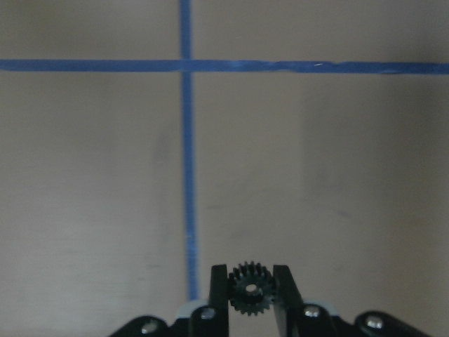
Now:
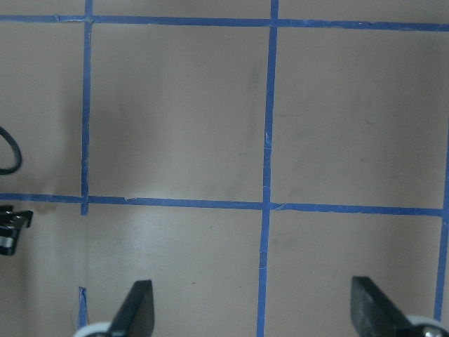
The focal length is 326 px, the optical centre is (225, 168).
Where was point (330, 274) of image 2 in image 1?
out of view
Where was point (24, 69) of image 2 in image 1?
out of view
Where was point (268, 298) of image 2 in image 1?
out of view
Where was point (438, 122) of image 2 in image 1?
out of view
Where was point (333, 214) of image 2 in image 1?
out of view
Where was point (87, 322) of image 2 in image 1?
out of view
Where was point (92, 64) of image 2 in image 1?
out of view
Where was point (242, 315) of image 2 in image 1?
out of view
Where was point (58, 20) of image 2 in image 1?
out of view
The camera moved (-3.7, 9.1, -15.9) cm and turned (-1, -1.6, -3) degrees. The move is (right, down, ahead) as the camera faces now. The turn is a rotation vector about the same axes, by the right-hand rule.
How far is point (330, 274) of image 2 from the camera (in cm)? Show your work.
Same point in image 1: out of view, so can't triangulate
Estimated depth ≈ 44.2 cm
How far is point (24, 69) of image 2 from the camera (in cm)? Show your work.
Same point in image 1: out of view, so can't triangulate
Estimated depth ≈ 43.6 cm
